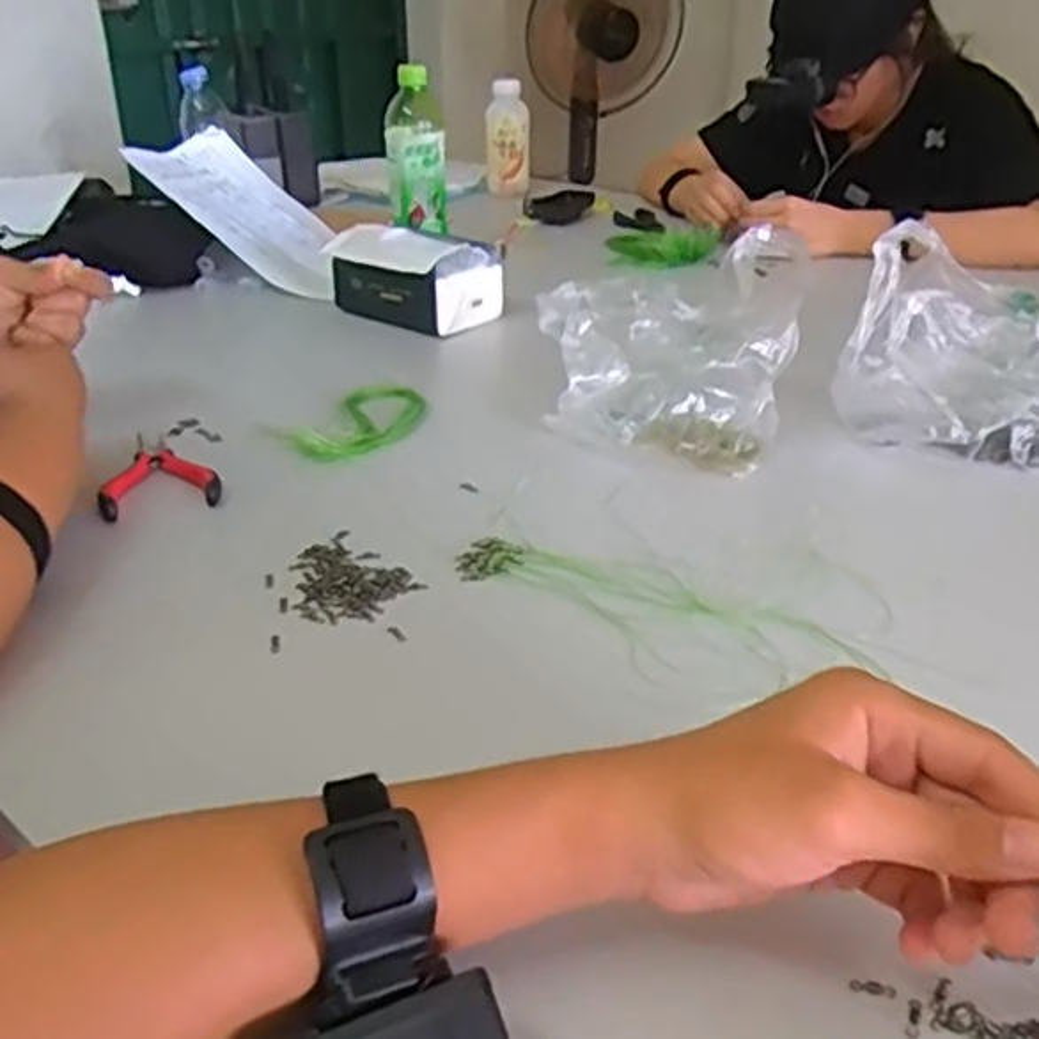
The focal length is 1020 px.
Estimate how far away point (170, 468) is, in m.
0.694
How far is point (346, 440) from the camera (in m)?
0.763
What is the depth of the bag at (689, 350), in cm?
73.2
